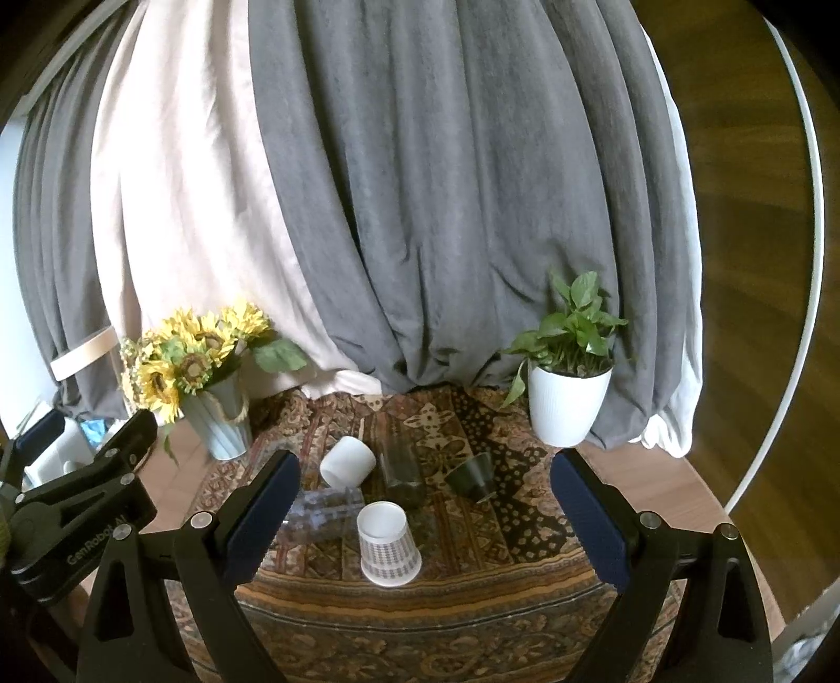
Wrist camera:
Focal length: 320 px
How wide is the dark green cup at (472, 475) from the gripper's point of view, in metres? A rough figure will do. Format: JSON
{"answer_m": 0.06}
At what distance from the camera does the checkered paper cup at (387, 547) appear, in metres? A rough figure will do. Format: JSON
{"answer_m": 0.29}
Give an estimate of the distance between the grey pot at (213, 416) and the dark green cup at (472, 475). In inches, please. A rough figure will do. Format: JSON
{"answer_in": 17}
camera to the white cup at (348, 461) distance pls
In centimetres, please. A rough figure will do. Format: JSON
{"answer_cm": 44}
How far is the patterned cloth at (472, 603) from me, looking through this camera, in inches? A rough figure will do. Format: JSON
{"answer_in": 11}
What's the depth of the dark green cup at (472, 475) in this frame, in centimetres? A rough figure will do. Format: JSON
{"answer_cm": 41}
